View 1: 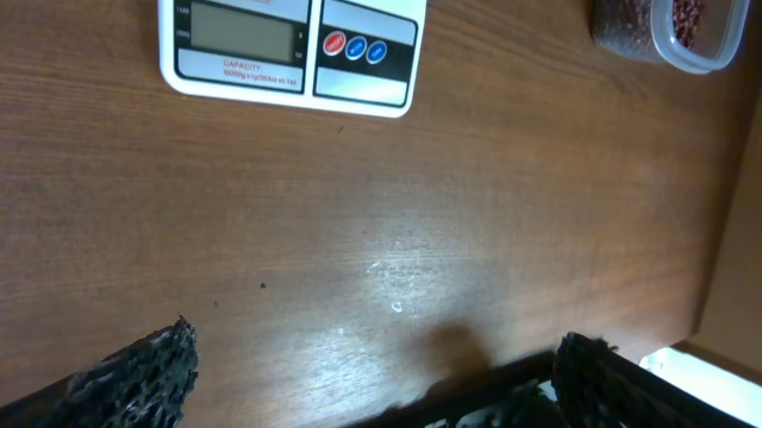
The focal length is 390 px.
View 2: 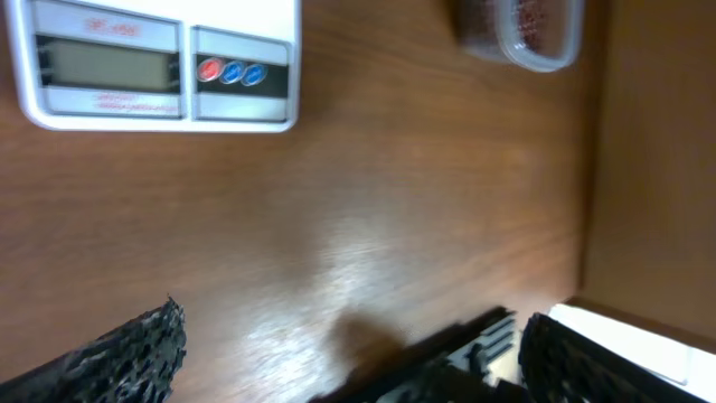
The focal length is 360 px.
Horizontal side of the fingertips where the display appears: left
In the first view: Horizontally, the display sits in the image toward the left.
